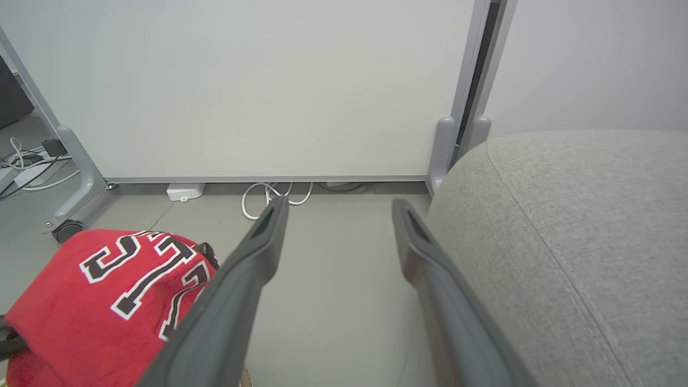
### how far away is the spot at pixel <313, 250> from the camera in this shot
The distance between the camera and the spot at pixel <313, 250> comes out to 613 mm.

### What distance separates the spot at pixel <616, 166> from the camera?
The distance from the camera to the spot at pixel <616, 166> is 219 mm.

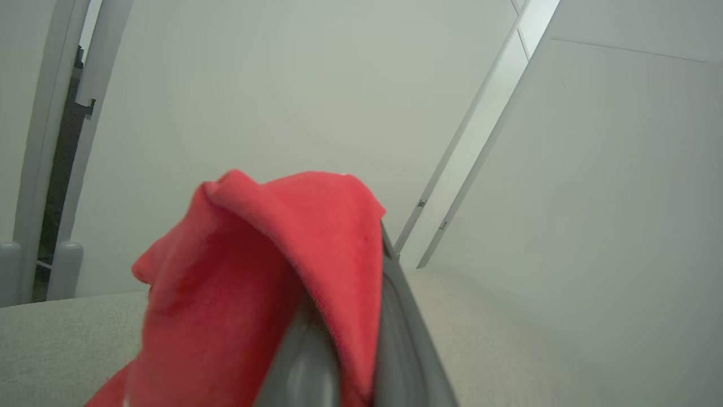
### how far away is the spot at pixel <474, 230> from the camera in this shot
The distance between the camera and the spot at pixel <474, 230> comes out to 1066 mm.

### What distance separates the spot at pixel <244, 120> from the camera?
The distance from the camera to the spot at pixel <244, 120> is 558 mm.

